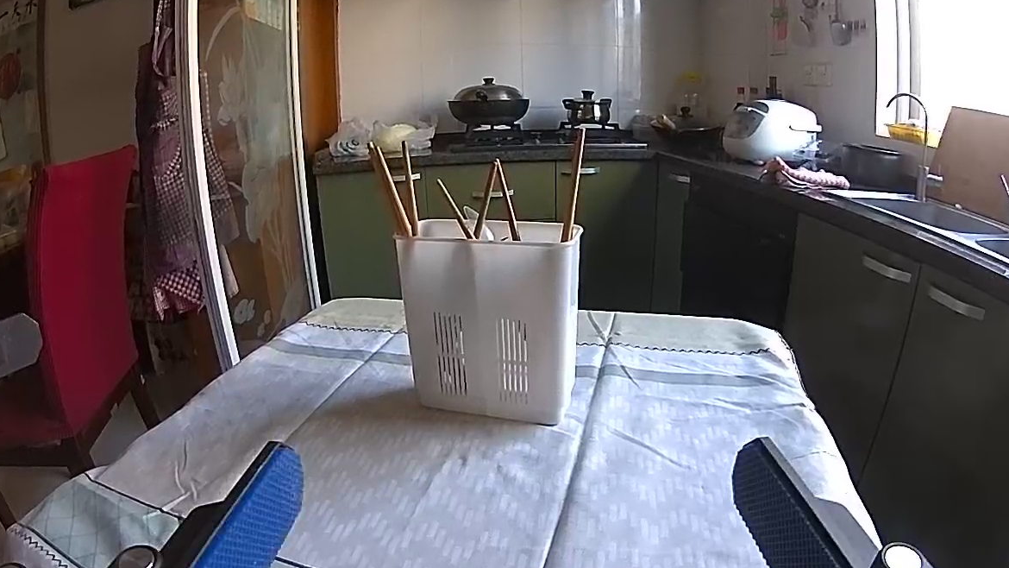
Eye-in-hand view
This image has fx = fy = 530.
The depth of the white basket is 40.0 centimeters.
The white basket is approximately 13.8 centimeters in width.
